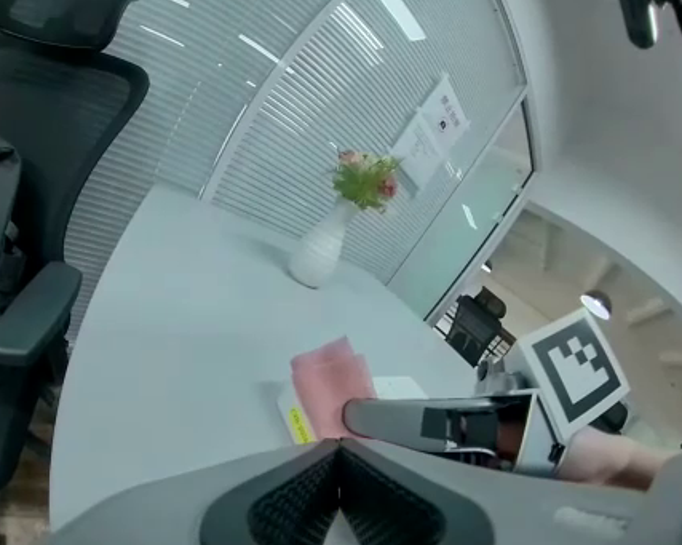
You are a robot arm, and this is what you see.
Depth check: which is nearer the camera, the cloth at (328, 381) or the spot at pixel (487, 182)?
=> Going with the cloth at (328, 381).
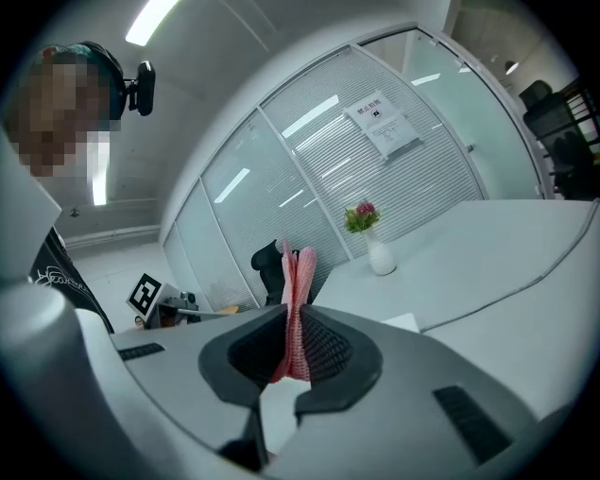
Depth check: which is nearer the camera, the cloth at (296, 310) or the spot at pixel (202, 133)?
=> Going with the cloth at (296, 310).
